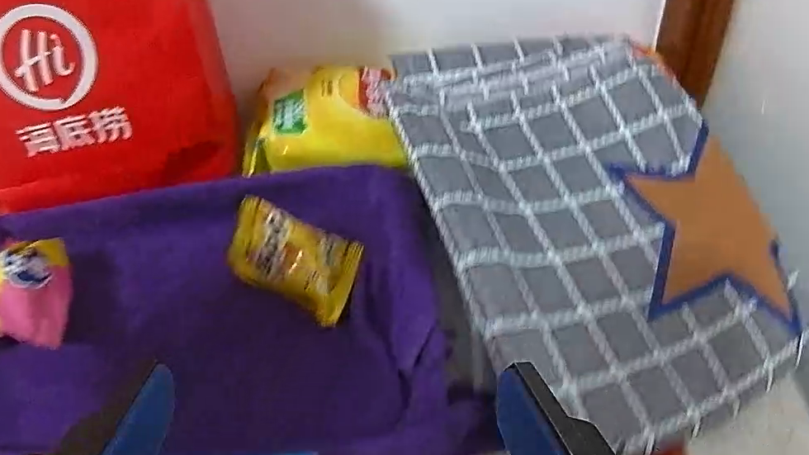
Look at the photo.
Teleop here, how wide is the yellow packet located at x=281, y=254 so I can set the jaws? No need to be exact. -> Approximately 5 centimeters.
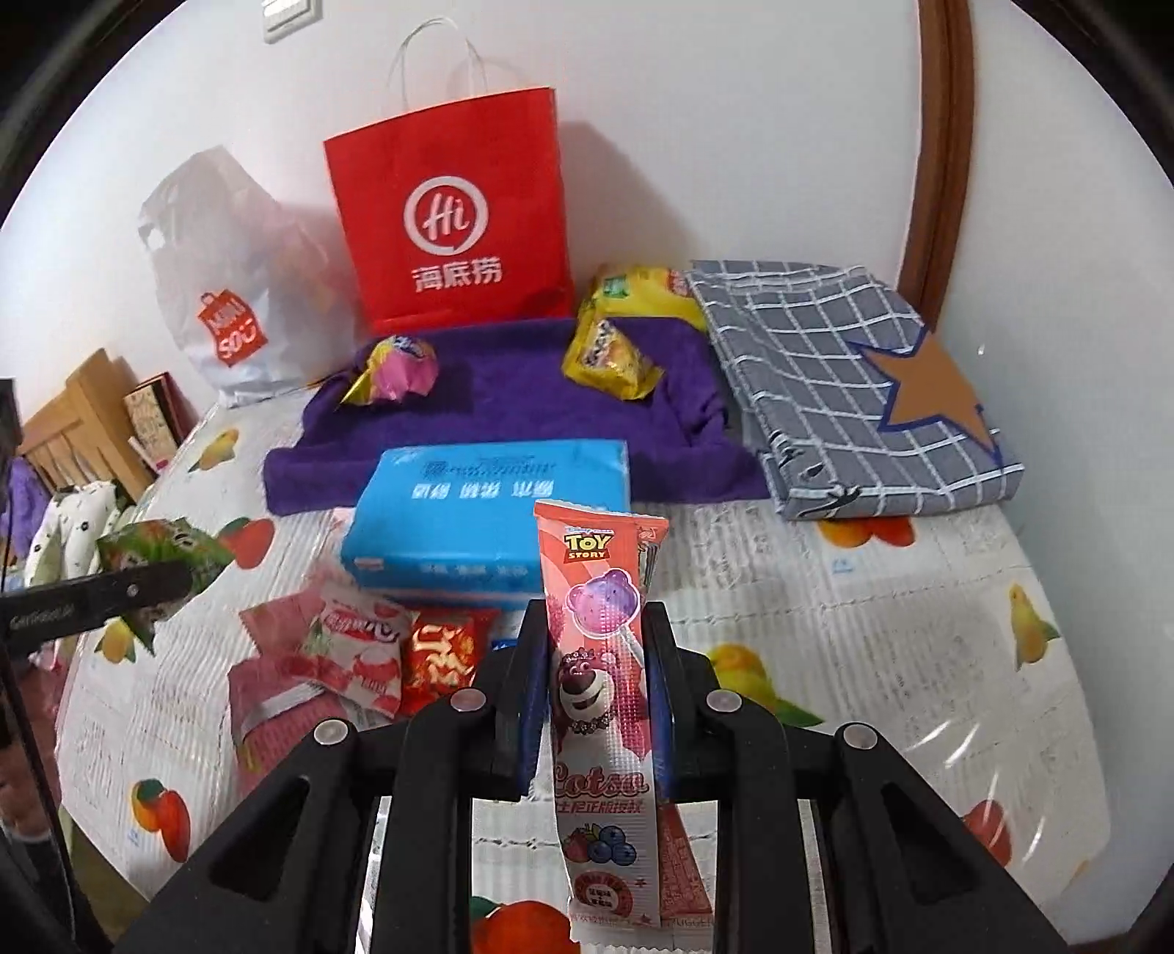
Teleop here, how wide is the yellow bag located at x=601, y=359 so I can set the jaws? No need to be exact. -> Approximately 5 centimeters.
